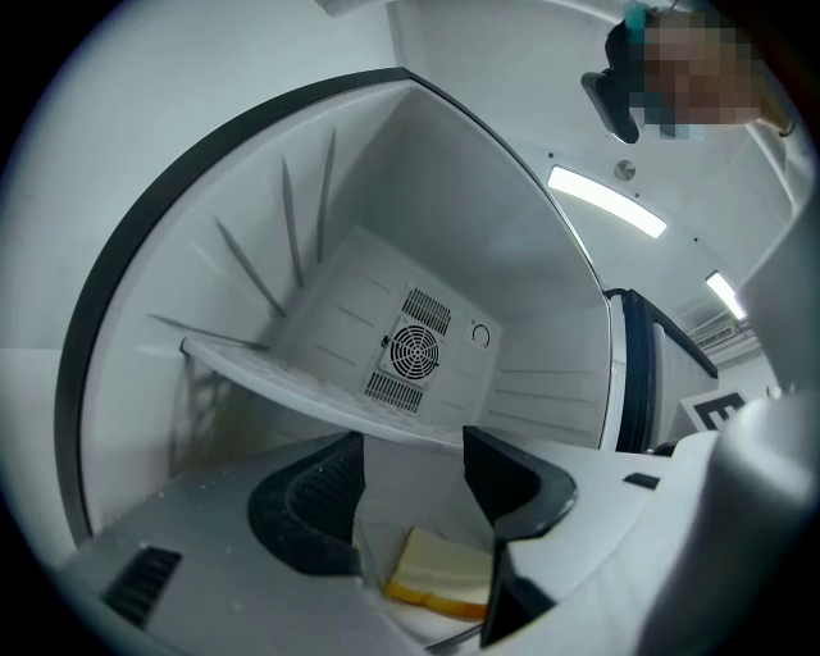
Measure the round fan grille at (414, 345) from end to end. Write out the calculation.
Actual size: about 7.9 cm
Edge pixels: (414, 326), (414, 379)
Size in pixels = 379 - 326 = 53 px
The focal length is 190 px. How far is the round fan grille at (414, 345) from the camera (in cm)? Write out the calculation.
Distance from the camera = focal length * actual size / size in pixels = 190 * 7.9 / 53 = 28.3 cm
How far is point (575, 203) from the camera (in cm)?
139.6
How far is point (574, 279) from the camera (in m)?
0.206
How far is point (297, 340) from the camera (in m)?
0.213
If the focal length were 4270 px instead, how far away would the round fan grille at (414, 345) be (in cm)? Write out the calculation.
Distance from the camera = focal length * actual size / size in pixels = 4270 * 7.9 / 53 = 636.5 cm
